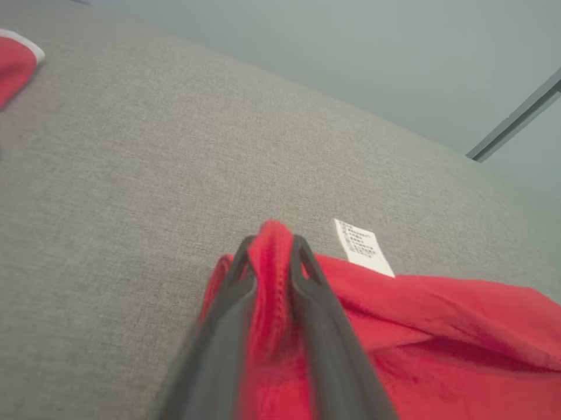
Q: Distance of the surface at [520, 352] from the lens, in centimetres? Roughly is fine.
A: 18
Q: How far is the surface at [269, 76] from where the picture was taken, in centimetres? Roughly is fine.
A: 34
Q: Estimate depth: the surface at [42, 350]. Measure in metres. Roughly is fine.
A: 0.11
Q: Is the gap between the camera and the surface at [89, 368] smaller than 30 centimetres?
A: yes
